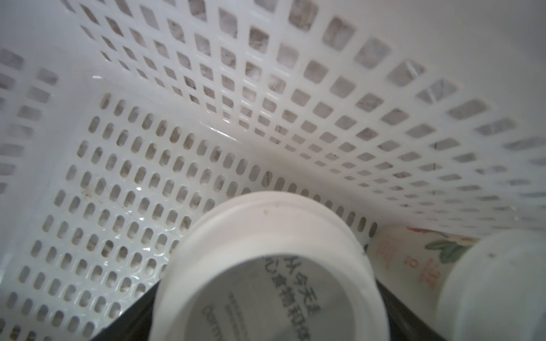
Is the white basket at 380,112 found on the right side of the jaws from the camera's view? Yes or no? Yes
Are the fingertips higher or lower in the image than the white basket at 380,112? Lower
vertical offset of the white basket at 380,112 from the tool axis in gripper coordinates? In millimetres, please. Up by 74 mm
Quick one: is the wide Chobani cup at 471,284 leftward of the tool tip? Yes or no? No
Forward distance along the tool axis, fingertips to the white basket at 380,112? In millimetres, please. 7 mm
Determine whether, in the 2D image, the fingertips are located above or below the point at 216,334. Above
